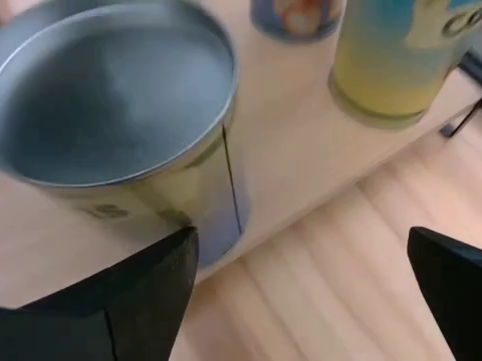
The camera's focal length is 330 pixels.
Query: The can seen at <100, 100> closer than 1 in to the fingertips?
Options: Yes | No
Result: No
